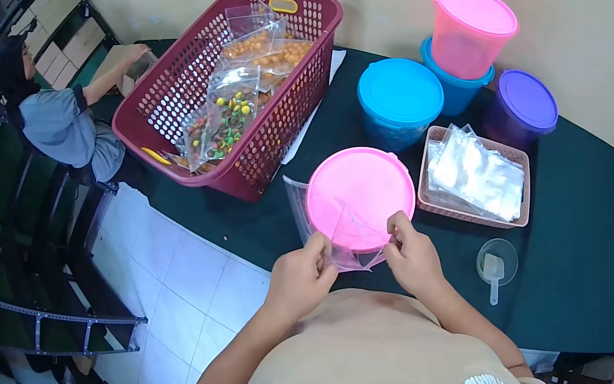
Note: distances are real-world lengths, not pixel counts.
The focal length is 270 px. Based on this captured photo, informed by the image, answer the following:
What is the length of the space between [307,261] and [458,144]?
527 mm

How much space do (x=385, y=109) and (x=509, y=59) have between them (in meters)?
0.48

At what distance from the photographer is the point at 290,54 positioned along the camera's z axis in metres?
0.66

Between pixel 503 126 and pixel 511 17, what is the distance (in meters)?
0.36

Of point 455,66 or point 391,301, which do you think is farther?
point 455,66

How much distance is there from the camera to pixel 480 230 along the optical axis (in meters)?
0.62

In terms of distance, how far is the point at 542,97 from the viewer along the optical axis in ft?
1.67

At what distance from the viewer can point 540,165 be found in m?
0.58

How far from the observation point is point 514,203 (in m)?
0.56

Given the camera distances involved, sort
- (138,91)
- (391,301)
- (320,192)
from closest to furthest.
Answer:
(391,301) < (320,192) < (138,91)

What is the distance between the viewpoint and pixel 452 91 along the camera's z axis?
2.318 feet

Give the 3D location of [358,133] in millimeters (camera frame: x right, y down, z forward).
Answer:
(142, -163, 738)

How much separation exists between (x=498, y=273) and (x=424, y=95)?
1.604 ft

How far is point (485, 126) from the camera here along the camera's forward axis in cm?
69.2

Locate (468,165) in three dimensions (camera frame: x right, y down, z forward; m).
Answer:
(0.421, -0.069, 0.617)

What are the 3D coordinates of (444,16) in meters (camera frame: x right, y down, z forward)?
(0.310, -0.420, 0.479)

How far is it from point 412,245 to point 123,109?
0.72 metres

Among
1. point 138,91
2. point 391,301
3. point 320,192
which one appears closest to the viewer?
point 391,301

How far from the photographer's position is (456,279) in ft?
2.01

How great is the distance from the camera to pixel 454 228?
2.202 feet

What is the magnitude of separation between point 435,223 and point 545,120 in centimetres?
44.5

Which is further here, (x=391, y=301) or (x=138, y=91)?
(x=138, y=91)
